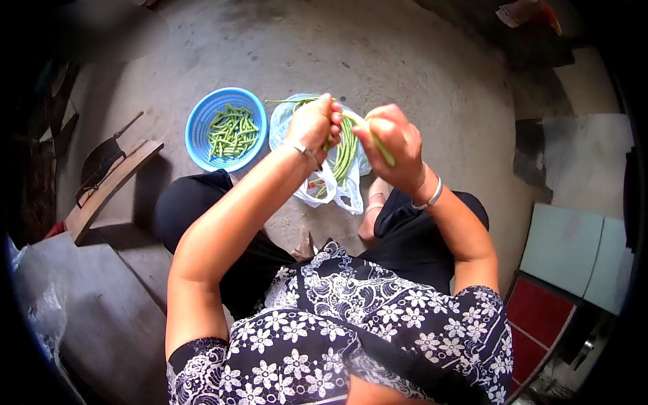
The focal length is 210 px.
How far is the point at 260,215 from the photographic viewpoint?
23.1cm

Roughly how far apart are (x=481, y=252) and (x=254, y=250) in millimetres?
870

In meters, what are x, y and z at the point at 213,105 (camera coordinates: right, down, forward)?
(-0.366, -0.320, 0.575)

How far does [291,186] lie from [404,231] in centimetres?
26.3

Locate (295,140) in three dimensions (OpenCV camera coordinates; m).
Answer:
(-0.031, -0.068, 0.228)

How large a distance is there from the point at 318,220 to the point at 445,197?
527mm

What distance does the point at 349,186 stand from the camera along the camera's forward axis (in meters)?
0.66

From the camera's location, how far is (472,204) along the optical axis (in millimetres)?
338

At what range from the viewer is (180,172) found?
0.62 meters

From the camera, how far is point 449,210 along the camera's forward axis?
258 millimetres

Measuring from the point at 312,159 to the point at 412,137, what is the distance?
0.385 ft

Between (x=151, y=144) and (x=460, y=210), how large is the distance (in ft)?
2.98

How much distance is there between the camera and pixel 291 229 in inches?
27.91

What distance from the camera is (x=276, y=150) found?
0.23m

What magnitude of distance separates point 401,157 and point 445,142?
0.79 meters

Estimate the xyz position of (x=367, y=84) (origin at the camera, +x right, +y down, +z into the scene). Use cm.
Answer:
(17.2, -44.9, 70.1)

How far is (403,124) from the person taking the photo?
200 millimetres

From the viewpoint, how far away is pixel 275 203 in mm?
238
